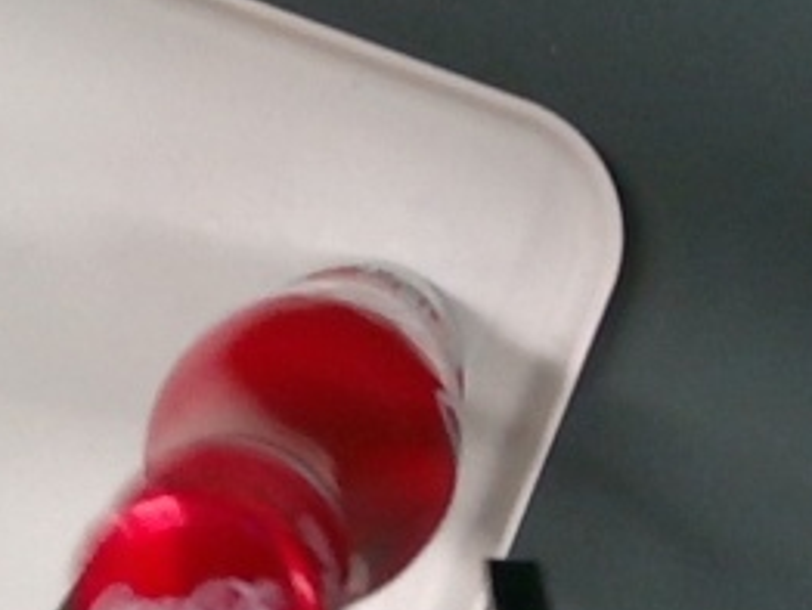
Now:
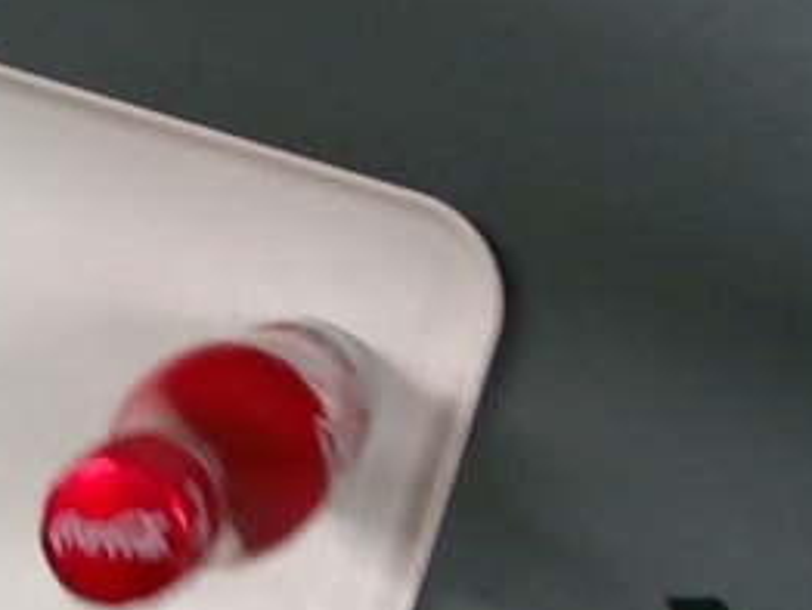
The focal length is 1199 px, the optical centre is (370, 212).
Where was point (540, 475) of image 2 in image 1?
[653, 459]
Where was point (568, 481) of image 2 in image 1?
[687, 468]
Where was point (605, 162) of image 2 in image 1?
[764, 75]
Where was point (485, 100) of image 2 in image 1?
out of view
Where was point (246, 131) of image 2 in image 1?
[310, 10]
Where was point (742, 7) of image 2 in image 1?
out of view
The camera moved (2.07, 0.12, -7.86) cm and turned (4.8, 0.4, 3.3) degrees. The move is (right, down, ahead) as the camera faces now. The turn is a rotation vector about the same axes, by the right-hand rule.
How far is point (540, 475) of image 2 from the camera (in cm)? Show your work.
Same point in image 1: (653, 459)
Lens distortion: small
With the camera's turn undone = (653, 459) rotated by (-4.8, -0.4, -3.3) degrees = (667, 548)
Disparity in x = 667 - 540 = 127 px
Pixels from centre = 667 - 370 = 297 px
Depth = (focal length * move right - pixels from centre * move ahead) / disparity = (1199 * 2.07 - 297 * (-7.86)) / 127 = (2481.93 - (-2334.42)) / 127 = 4816.35 / 127 = 37.9 cm
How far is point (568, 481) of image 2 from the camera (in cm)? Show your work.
Same point in image 1: (687, 468)
Lens distortion: small
With the camera's turn undone = (687, 468) rotated by (-4.8, -0.4, -3.3) degrees = (702, 556)
Disparity in x = 702 - 568 = 134 px
Pixels from centre = 702 - 370 = 332 px
Depth = (focal length * move right - pixels from centre * move ahead) / disparity = (1199 * 2.07 - 332 * (-7.86)) / 134 = (2481.93 - (-2609.52)) / 134 = 5091.45 / 134 = 38.0 cm
